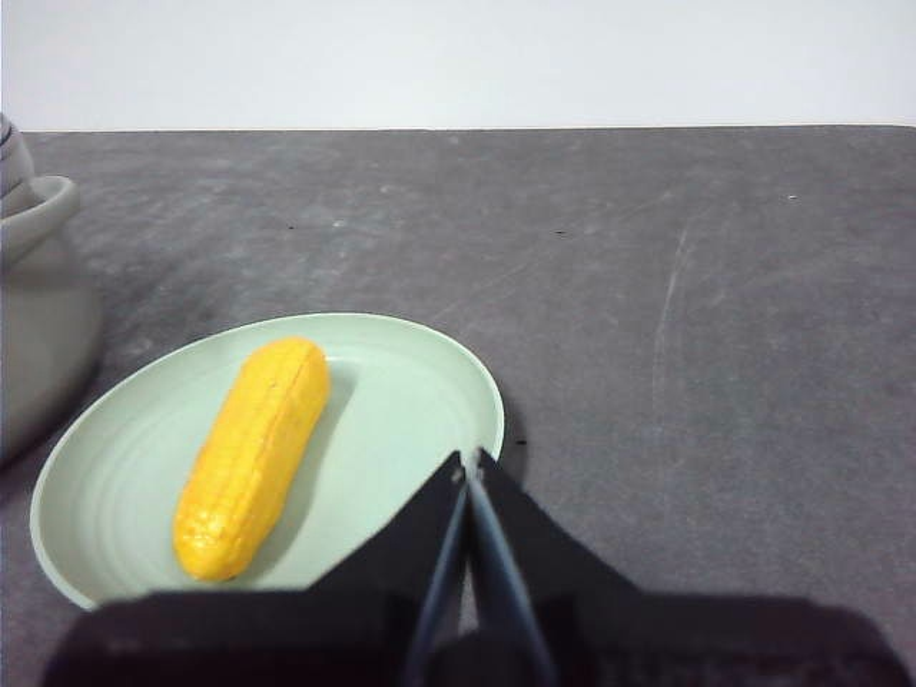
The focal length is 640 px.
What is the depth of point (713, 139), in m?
0.687
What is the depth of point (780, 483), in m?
0.285
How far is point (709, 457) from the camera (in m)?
0.300
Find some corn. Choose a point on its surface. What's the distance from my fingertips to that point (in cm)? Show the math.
Where the fingertips would meet: at (468, 466), depth ≈ 13.4 cm
Corn: at (234, 497), depth ≈ 24.7 cm
Ahead = object depth - fingertip depth = 24.7 - 13.4 = 11.3 cm
Right of the fingertips ≈ -9.0 cm
Down from the fingertips ≈ 3.4 cm
Straight-line distance = √(ahead² + right² + down²) = √(11.3² + (-9.0)² + 3.4²) = 14.8 cm
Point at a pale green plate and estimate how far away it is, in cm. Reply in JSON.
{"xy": [415, 397], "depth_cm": 33.8}
